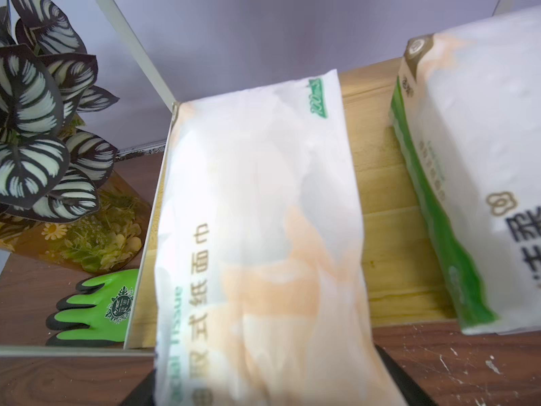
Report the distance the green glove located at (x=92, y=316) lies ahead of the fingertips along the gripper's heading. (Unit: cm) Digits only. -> 15
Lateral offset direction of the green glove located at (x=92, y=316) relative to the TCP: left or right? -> left
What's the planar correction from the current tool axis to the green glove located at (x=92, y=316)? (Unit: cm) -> 24 left, then 16 down
